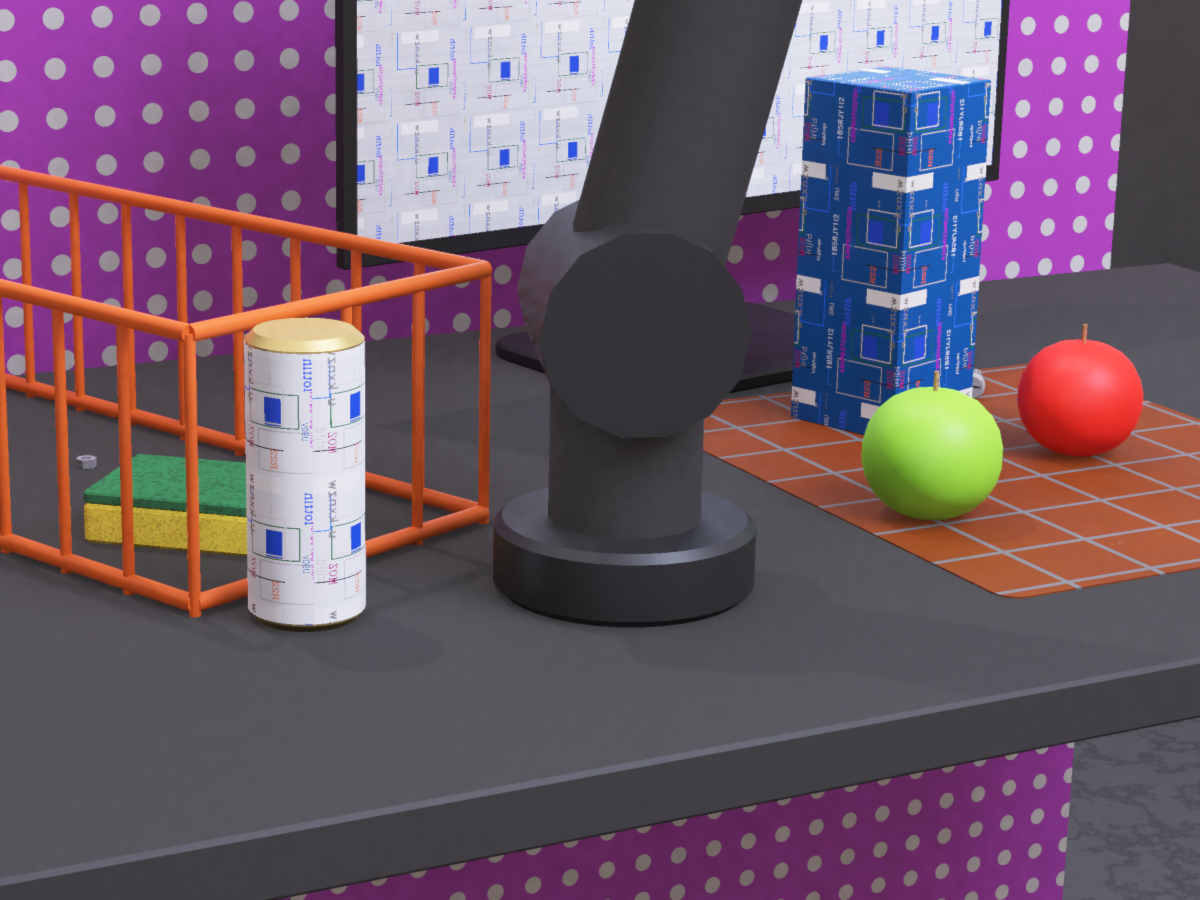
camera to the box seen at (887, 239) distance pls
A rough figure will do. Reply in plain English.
Around 1.5 m.
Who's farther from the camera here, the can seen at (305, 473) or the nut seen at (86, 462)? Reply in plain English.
My answer is the nut.
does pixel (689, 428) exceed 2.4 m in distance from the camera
No.
